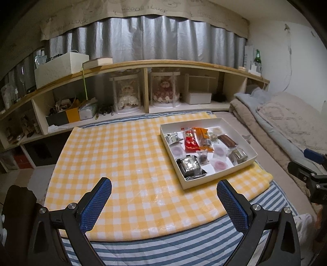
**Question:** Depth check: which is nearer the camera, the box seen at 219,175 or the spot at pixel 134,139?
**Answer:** the box seen at 219,175

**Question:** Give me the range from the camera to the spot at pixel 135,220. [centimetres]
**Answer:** about 26.2 centimetres

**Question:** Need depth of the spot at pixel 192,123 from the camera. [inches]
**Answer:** about 21.8 inches

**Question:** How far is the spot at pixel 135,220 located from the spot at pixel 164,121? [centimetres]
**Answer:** about 44.9 centimetres

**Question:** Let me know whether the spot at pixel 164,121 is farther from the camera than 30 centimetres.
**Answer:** yes

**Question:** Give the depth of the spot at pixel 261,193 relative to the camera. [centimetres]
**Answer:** about 30.5 centimetres

